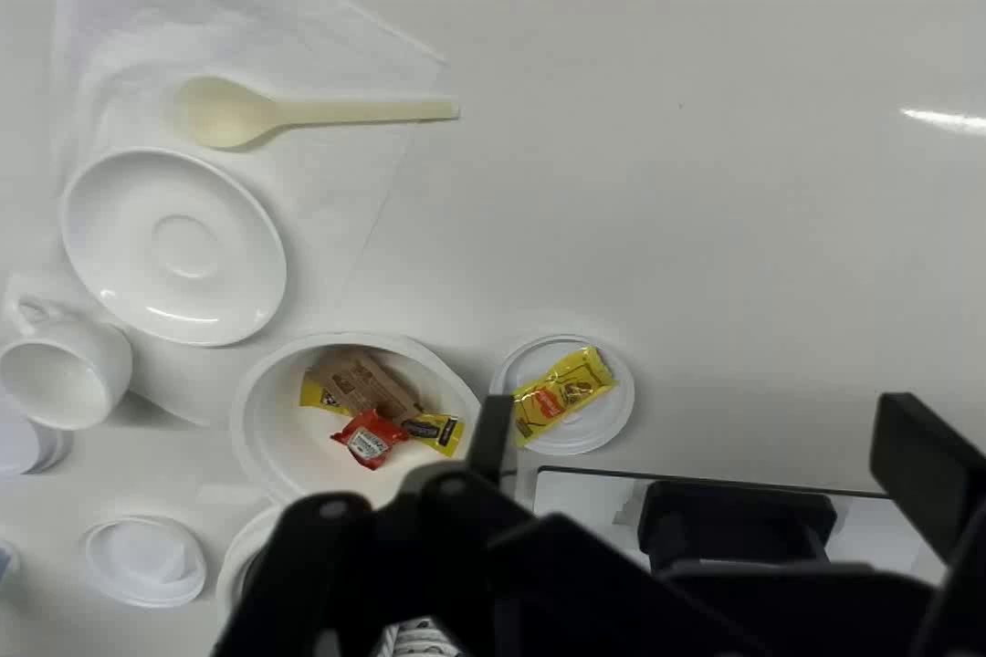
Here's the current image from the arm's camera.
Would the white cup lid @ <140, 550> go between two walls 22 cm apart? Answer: Yes
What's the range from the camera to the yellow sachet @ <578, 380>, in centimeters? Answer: I'd say 43 cm.
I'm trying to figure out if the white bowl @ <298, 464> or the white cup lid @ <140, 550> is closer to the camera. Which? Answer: The white bowl is nearer the lens.
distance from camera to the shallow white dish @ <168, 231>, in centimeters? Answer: Depth: 39 cm.
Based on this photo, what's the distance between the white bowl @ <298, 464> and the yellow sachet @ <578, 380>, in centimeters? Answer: Straight line: 19 cm.
